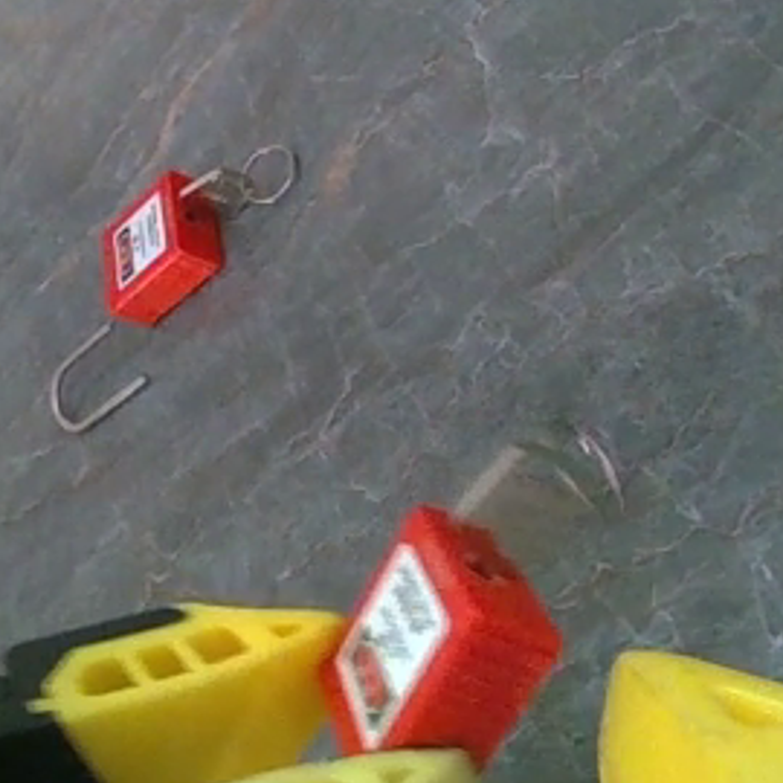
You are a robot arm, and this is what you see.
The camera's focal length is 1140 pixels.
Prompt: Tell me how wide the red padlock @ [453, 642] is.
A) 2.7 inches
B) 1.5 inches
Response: B) 1.5 inches

